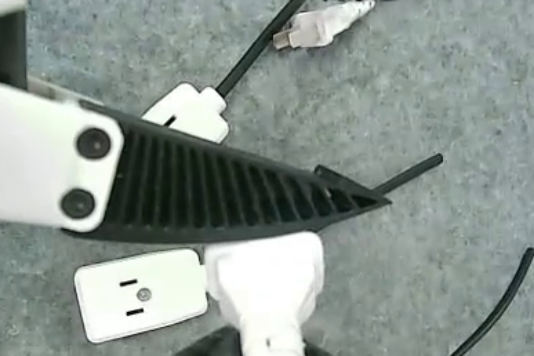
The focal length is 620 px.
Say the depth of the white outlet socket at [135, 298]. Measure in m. 0.249 meters
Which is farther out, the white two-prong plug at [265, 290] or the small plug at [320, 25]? the small plug
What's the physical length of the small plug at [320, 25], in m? 0.045 meters
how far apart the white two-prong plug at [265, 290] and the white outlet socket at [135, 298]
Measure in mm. 138 millimeters
